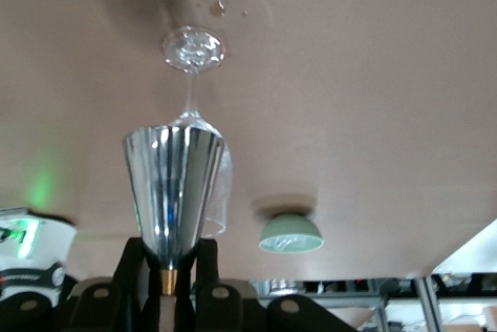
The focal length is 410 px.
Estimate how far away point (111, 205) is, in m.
0.836
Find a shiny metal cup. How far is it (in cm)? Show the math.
Position in the image: (173, 159)
Edges: (147, 248), (178, 126)
Span in the image = √((178 - 147)² + (248 - 126)²) = 126 px
True span ≈ 4.4 cm
Depth = focal length · true span / span in the image = 410 · 4.4 / 126 = 14.3 cm
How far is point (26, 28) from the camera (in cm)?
41.6
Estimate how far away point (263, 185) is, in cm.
73.6
